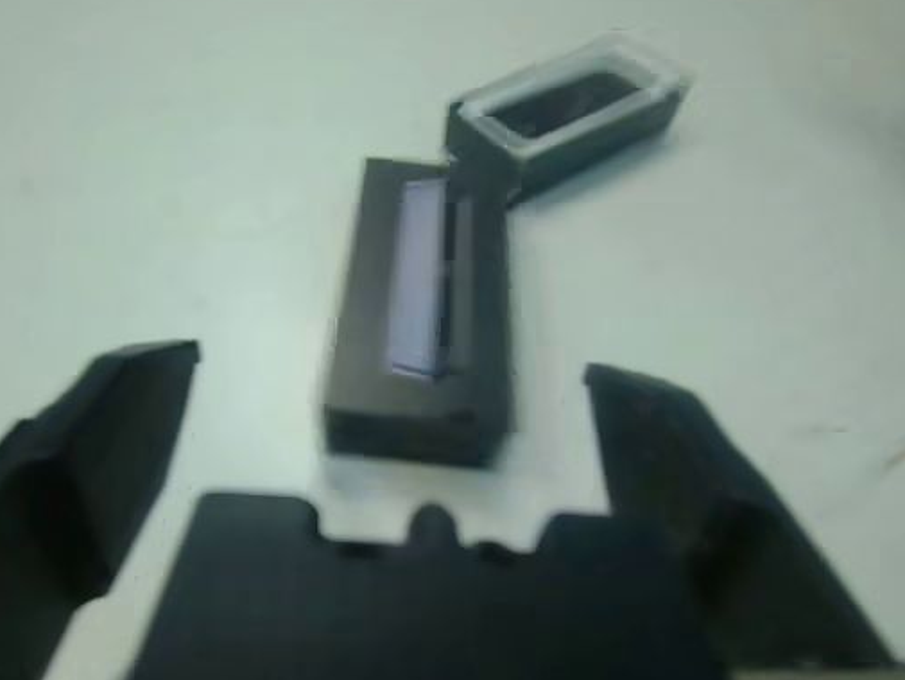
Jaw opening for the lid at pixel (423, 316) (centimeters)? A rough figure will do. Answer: 5
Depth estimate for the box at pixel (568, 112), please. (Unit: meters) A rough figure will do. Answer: 0.22
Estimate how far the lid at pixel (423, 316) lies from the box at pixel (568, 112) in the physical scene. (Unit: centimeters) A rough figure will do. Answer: 13
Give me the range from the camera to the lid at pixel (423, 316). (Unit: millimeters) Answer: 157
